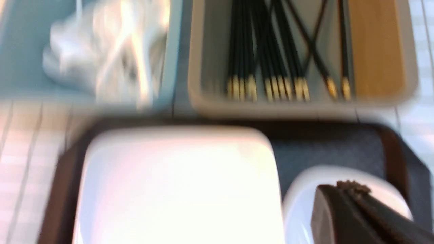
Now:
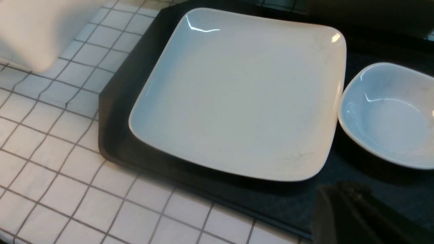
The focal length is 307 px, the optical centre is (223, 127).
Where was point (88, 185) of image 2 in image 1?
out of view
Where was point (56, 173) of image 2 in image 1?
out of view
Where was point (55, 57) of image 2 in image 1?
out of view
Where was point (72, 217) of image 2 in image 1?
out of view
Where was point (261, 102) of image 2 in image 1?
out of view
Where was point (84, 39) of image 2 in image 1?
out of view
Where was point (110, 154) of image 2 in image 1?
out of view
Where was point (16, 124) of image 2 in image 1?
out of view
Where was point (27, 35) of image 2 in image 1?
out of view
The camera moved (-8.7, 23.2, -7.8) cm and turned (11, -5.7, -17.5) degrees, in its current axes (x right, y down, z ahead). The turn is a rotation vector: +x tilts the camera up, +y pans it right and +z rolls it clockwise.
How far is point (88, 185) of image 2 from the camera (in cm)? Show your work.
Same point in image 1: out of view, so can't triangulate
Depth by eye ≈ 37.0 cm
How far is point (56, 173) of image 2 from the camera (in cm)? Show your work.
Same point in image 1: out of view, so can't triangulate
Depth by eye ≈ 38.2 cm
